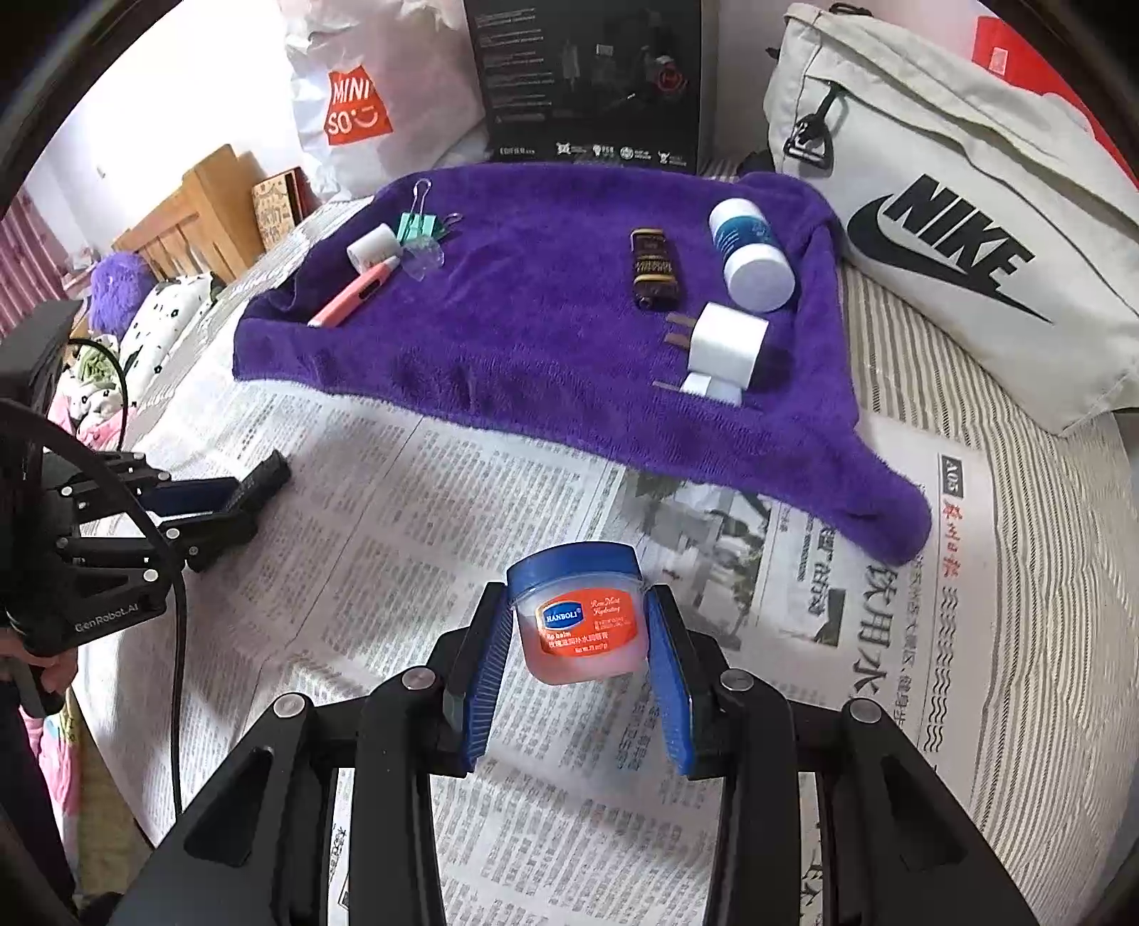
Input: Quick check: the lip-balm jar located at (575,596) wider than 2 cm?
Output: Yes
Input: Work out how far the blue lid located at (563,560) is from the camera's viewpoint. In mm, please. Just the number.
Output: 110
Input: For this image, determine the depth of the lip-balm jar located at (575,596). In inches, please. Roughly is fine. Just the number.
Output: 4
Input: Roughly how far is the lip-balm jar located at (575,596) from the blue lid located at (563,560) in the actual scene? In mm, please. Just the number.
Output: 10
